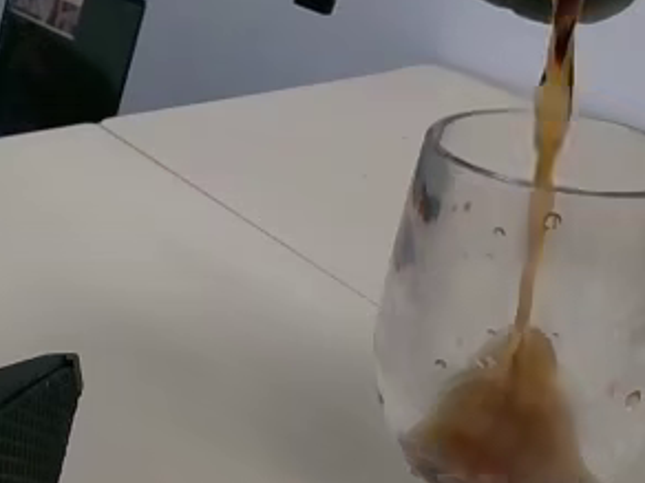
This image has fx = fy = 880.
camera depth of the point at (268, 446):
37.3 centimetres
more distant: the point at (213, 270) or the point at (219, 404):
The point at (213, 270)
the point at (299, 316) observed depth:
47.5 centimetres
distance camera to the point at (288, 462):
36.4 centimetres
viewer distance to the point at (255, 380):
41.6 centimetres
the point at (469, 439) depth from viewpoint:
20.0 centimetres
